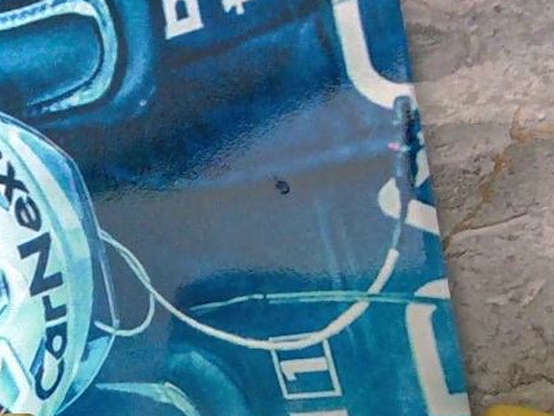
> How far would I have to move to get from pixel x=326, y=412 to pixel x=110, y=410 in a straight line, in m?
Looks like 0.052m.
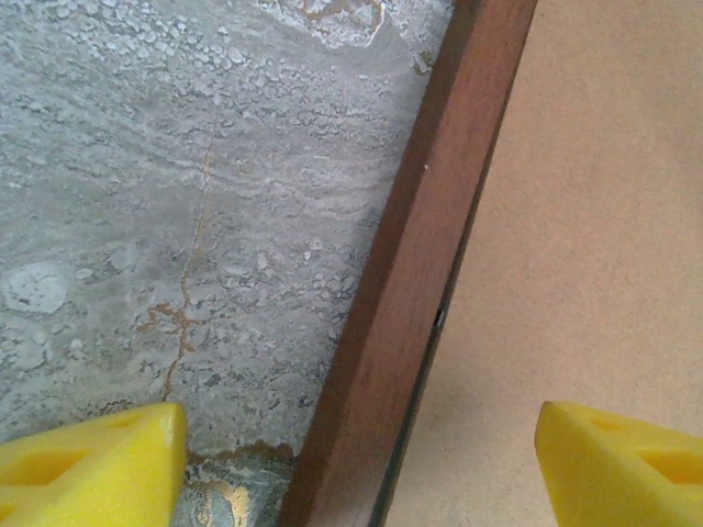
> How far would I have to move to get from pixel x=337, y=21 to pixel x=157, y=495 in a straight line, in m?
Looks like 0.113m.
